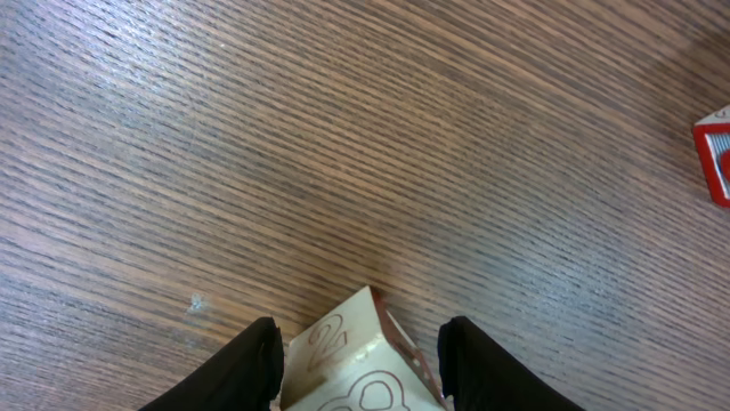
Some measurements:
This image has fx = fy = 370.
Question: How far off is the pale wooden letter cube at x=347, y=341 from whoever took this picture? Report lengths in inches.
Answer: 3.5 inches

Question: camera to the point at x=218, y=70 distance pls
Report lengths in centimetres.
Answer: 9.8 centimetres

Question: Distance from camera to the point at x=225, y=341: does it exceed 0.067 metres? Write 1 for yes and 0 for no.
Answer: 1

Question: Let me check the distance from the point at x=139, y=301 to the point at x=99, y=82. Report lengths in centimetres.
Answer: 6.1 centimetres

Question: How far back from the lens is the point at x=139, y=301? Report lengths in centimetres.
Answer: 10.8 centimetres

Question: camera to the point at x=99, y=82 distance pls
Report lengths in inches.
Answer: 3.8 inches

